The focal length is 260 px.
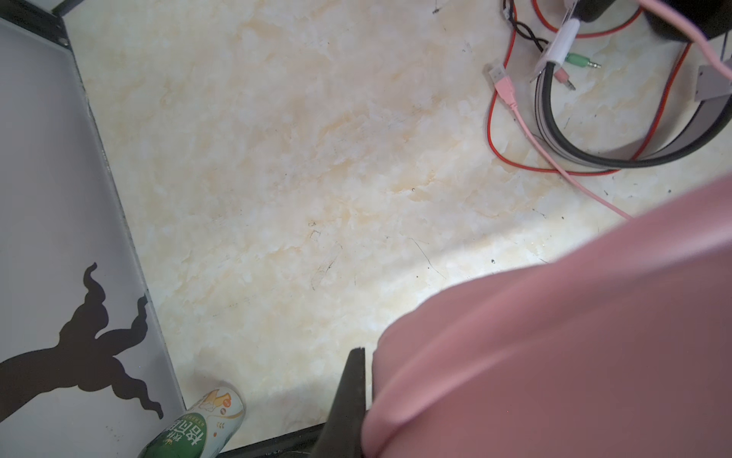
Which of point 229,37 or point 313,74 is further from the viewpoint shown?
point 229,37

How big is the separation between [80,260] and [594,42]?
744 millimetres

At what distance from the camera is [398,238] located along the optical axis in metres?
0.328

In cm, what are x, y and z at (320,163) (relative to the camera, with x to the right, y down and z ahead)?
(-6.7, -6.9, 34.6)

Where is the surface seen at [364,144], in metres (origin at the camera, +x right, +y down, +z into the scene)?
(-0.007, -0.089, 0.335)

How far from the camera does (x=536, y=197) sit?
29.8 centimetres

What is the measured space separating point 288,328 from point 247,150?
0.241 m

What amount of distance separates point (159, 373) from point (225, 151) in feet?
1.227

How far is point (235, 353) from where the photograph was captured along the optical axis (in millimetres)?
373

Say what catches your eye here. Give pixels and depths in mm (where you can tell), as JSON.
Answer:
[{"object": "pink headset", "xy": [692, 31]}, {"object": "black-and-white headband", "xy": [594, 158], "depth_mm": 257}, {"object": "green-and-white can", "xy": [198, 428], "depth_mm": 303}]

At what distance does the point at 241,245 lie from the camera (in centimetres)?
36.8

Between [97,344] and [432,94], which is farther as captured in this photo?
[97,344]

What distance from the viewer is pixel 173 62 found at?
386 mm

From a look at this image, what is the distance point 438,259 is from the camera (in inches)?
12.58

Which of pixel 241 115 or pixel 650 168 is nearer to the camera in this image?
pixel 650 168

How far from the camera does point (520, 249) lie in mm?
302

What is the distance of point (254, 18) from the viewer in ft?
1.183

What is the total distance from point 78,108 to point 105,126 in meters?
0.112
